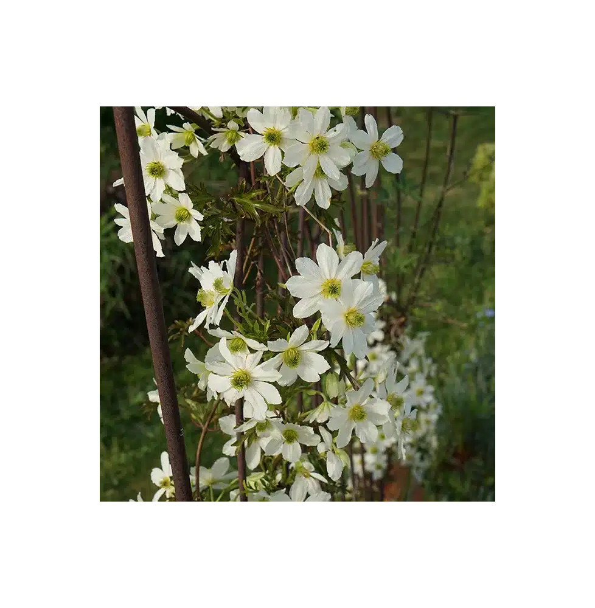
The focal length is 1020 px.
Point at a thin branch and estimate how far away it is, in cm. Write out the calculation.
Position in the image: (200, 447)
Edge pixels: (198, 498), (216, 399)
Span in the image = √((216 − 198)² + (498 − 399)²) = 101 px
Actual span ≈ 8.3 cm
Distance from the camera = focal length × actual span ÷ span in the image = 1020 × 8.3 ÷ 101 = 83.8 cm
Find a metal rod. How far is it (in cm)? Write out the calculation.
Position in the image: (153, 297)
Edge pixels: (122, 106), (183, 498)
Span in the image = √((183 − 122)² + (498 − 106)²) = 397 px
Actual span ≈ 30.6 cm
Distance from the camera = focal length × actual span ÷ span in the image = 1020 × 30.6 ÷ 397 = 78.6 cm
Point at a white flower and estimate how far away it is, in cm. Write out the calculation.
Position in the image: (213, 289)
Edge pixels: (190, 332), (234, 249)
Span in the image = √((234 − 190)² + (332 − 249)²) = 94 px
Actual span ≈ 7.2 cm
Distance from the camera = focal length × actual span ÷ span in the image = 1020 × 7.2 ÷ 94 = 78.1 cm
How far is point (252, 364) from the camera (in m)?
0.762
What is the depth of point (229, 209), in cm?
78.7
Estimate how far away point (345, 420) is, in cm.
78.9
